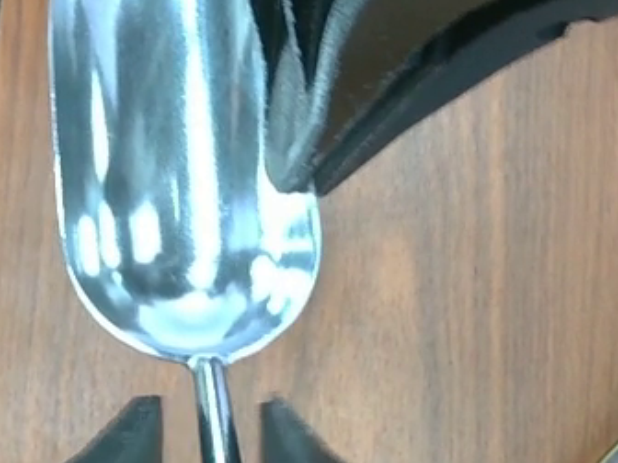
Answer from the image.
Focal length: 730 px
the depth at the surface at 453,214?
33.4 centimetres, roughly.

What depth does the camera see the surface at 258,239 at?
I'd say 16.8 centimetres.

The surface at 484,50 and the surface at 276,296: which one is nearer to the camera?
It looks like the surface at 484,50 is nearer.

